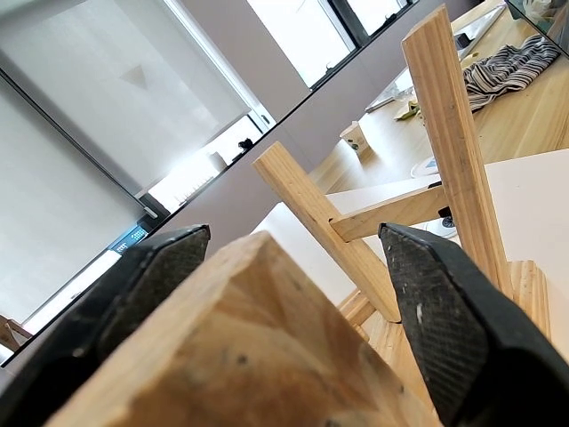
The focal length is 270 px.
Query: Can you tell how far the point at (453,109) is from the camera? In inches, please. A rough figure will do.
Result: Somewhere near 6 in.
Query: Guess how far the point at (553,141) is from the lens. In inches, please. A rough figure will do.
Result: Roughly 14 in.
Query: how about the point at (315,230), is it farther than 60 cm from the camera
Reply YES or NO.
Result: NO
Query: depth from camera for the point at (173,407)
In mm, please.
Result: 42 mm.
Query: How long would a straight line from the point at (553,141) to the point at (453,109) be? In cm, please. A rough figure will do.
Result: Roughly 35 cm in a straight line.
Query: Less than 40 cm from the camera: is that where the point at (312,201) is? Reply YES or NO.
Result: YES
